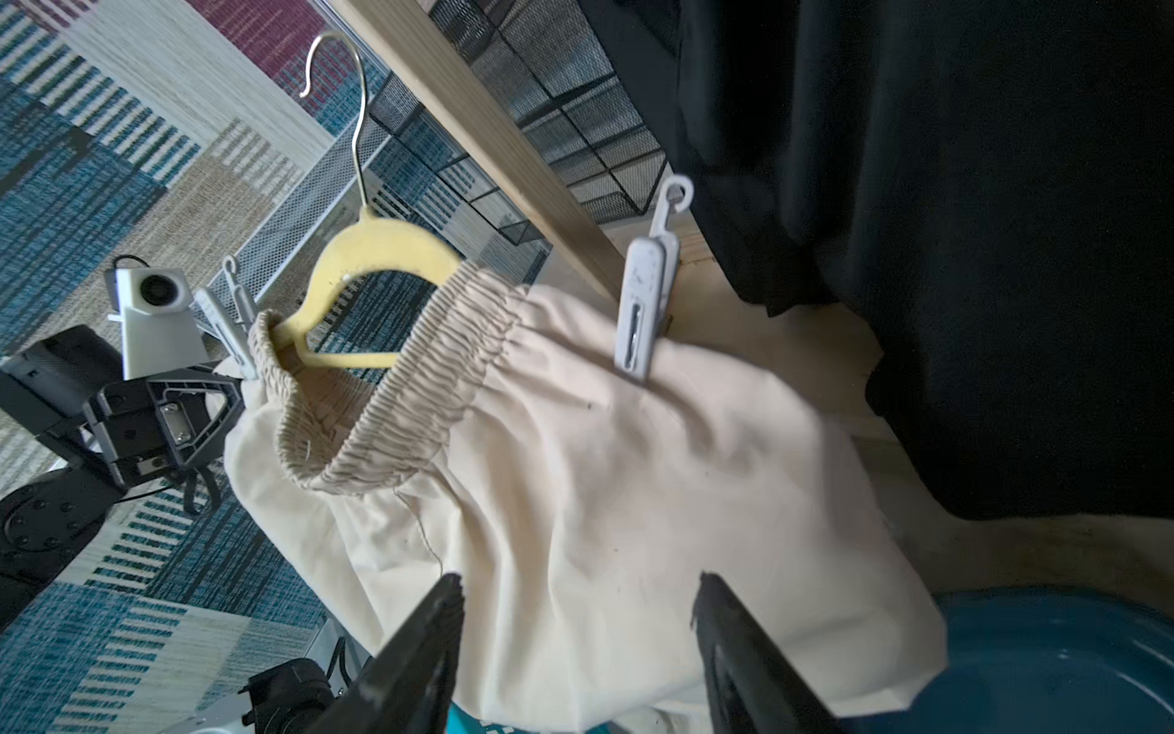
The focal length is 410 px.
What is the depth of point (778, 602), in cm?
13.1
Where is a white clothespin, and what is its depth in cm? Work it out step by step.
Position in the image: (654, 253)
Edge pixels: (625, 269), (673, 281)
Span in the image = sqrt((673 - 625)**2 + (281 - 269)**2) = 49 px
Physical span ~ 1.8 cm
Depth = focal length * physical span / span in the image = 410 * 1.8 / 49 = 15.1 cm
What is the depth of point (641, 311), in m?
0.156
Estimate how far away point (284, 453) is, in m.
0.205
